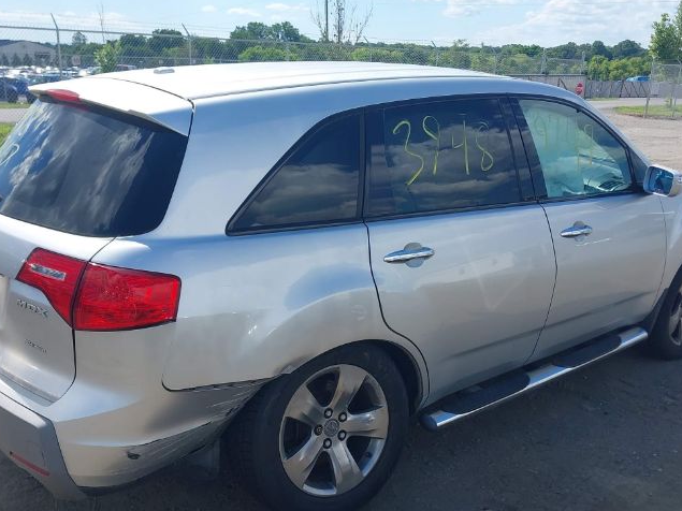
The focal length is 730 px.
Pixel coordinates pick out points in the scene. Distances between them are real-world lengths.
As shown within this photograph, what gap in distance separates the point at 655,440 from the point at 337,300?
7.15ft

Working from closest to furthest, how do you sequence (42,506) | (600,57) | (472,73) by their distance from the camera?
(42,506) < (472,73) < (600,57)

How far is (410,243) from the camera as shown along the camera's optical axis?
3.14 m

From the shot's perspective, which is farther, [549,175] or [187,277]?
[549,175]

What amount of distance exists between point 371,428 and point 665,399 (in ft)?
7.31

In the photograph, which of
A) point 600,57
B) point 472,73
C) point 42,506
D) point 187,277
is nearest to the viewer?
point 187,277

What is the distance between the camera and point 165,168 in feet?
8.63

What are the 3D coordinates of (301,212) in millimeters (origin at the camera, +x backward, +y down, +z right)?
(-2895, -172, -158)

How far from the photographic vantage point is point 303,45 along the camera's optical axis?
18217 mm

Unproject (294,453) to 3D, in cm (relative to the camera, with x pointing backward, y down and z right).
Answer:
(-295, 81, -19)

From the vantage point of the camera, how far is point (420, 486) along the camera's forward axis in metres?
3.43

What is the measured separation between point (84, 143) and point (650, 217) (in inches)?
126

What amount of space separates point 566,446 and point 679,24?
46.7 metres

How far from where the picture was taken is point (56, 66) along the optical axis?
61.8 feet

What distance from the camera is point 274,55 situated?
1873cm

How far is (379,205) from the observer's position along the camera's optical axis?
10.3 ft

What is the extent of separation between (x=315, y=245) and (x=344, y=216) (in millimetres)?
224

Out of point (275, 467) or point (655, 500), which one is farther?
point (655, 500)

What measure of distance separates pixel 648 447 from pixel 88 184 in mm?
3094

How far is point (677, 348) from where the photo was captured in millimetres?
4909

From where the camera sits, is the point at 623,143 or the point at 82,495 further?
the point at 623,143

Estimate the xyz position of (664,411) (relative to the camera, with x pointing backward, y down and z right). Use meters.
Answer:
(-4.26, 0.91, 1.89)

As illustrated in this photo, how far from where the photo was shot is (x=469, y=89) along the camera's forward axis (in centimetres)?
364
